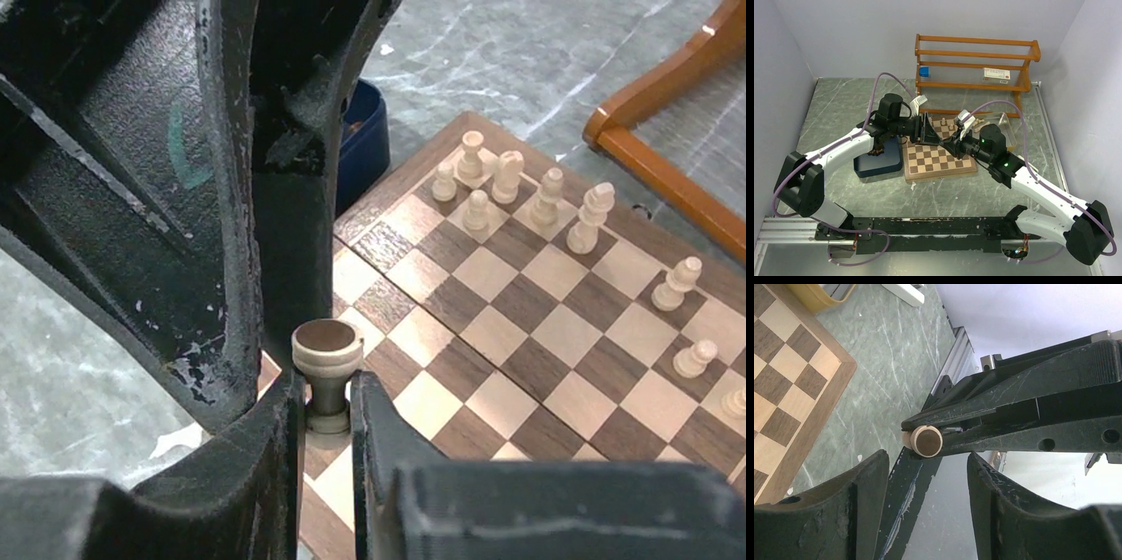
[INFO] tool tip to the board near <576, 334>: 22.8 centimetres
